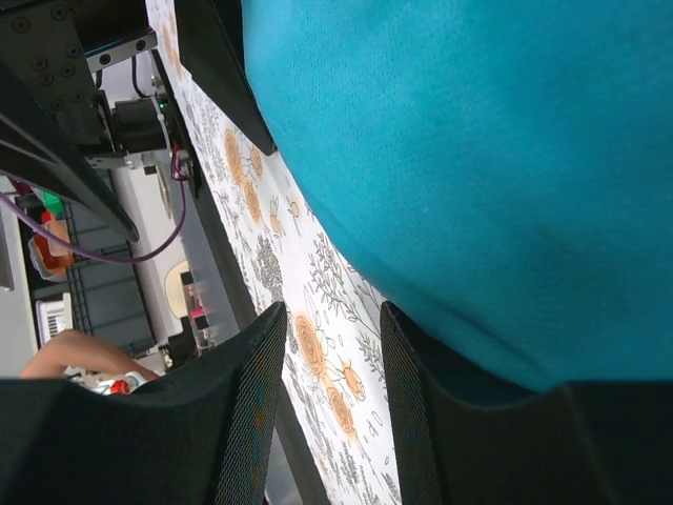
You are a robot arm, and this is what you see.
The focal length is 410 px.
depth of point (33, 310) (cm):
215.5
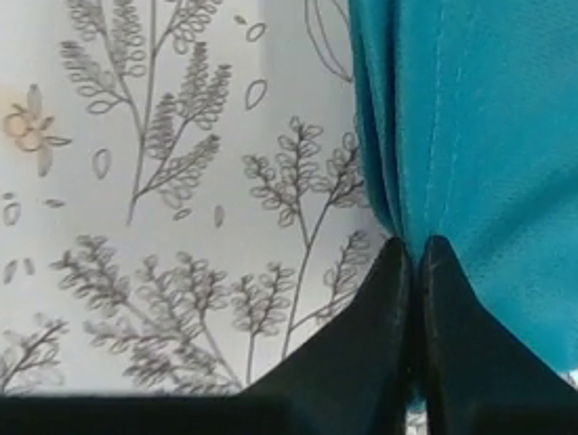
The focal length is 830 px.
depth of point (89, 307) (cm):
20.0
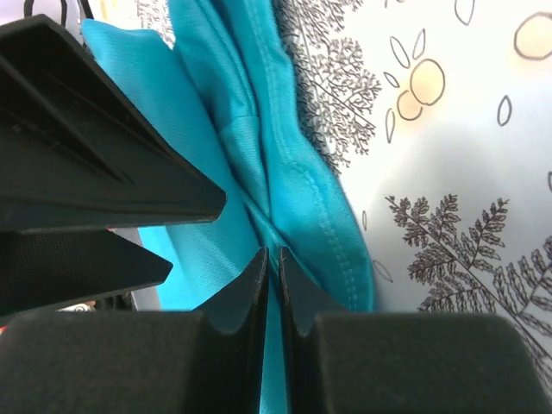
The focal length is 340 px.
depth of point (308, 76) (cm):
12.2
